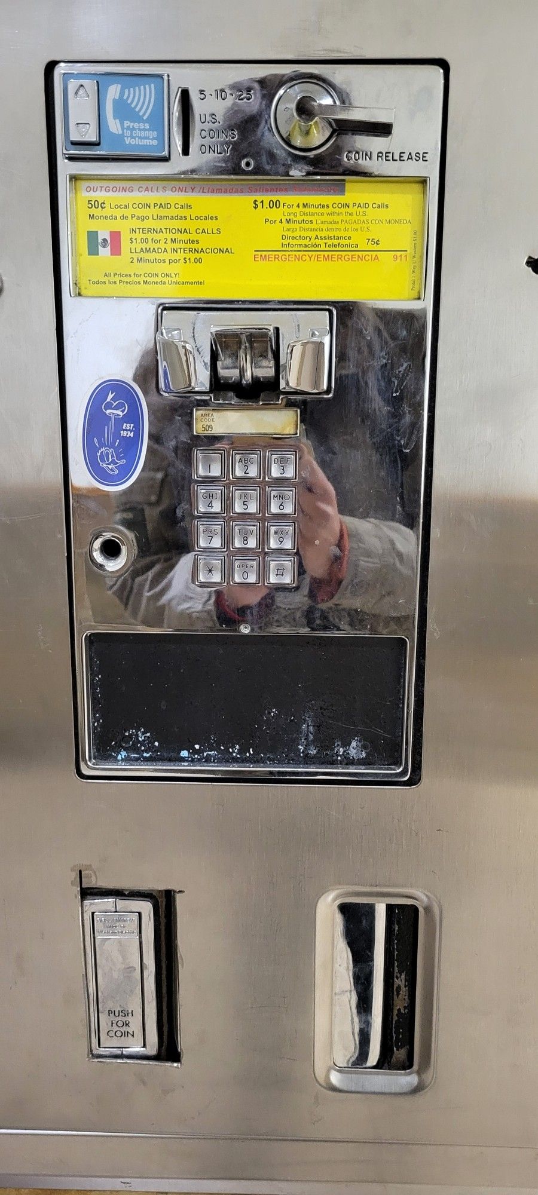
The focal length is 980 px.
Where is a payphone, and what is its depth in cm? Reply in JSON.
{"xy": [251, 414], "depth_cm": 49.0}
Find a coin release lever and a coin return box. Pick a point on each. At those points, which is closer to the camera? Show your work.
Coin release lever: at (323, 117), depth ≈ 46.3 cm
Coin return box: at (131, 975), depth ≈ 55.2 cm
Depths: 46.3 < 55.2
Answer: coin release lever
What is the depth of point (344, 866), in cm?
53.6
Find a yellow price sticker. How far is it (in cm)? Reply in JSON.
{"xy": [248, 238], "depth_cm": 48.1}
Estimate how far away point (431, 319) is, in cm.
48.7
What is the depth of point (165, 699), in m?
0.528
